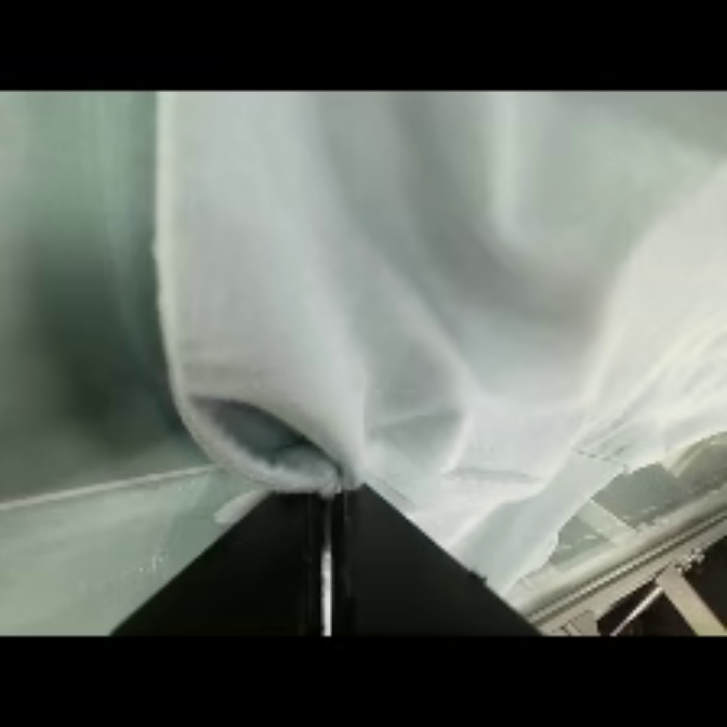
The 3D distance between point (27, 245) and point (40, 196) comes to 0.6 centimetres.
For point (27, 245) versus point (102, 397), closer to the camera is point (27, 245).
The scene depth at point (124, 176) is 9.2 centimetres.
From the viewpoint of this photo, point (121, 413) is 11.8 centimetres away.
Straight-line distance, point (124, 176) to point (102, 397): 3.5 centimetres.
